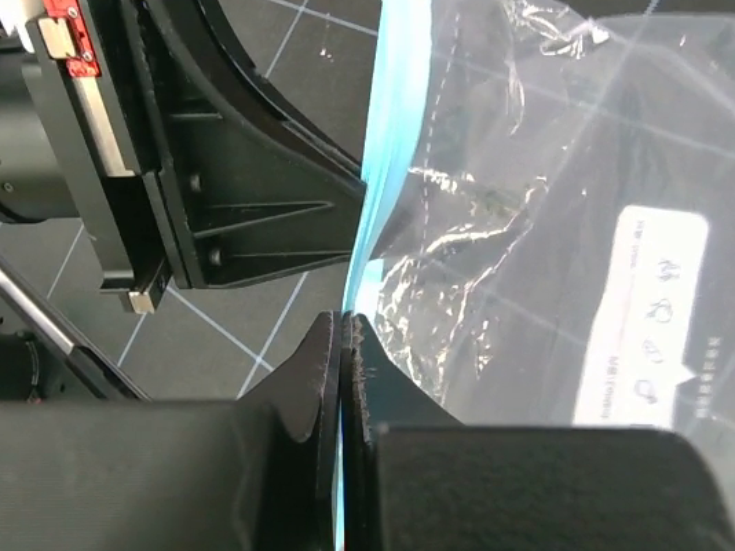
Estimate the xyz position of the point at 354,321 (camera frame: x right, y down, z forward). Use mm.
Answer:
(-3, 12, 137)

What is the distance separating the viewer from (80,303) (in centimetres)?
41.8

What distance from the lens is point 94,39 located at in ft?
0.409

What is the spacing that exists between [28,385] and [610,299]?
1.319 feet

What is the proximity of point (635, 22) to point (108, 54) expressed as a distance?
25.7cm

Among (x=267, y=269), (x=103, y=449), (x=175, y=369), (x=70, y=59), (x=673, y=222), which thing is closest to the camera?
(x=103, y=449)

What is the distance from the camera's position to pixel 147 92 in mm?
143

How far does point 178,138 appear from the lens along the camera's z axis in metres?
0.157

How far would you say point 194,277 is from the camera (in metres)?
0.182

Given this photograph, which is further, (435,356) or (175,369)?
(175,369)

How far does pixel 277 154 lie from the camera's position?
168mm

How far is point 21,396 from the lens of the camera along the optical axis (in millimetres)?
390

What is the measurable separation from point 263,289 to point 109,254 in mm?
185

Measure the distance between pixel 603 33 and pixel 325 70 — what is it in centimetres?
16.6

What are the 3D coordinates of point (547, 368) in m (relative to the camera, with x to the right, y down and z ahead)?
(0.082, 0.042, 0.250)

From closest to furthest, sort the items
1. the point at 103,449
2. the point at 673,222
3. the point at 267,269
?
the point at 103,449, the point at 267,269, the point at 673,222

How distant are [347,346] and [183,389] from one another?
0.920 ft

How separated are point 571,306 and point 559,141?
0.078 meters

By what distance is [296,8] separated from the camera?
1.202ft

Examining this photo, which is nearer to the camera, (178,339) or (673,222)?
(673,222)

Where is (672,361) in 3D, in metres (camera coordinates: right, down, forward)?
(0.134, 0.038, 0.239)

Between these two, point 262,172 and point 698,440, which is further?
point 698,440

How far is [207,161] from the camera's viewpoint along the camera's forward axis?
0.168m
